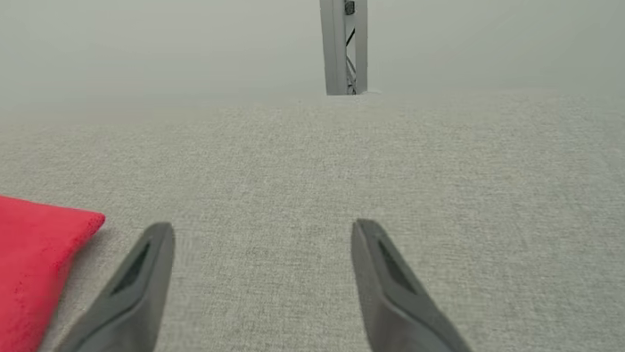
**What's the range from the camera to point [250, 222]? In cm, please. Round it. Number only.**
25

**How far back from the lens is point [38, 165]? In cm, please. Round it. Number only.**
35

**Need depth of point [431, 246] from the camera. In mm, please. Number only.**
229

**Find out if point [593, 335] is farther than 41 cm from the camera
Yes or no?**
no

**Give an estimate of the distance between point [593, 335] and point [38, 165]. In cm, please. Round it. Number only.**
39

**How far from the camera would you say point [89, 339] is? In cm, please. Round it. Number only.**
7

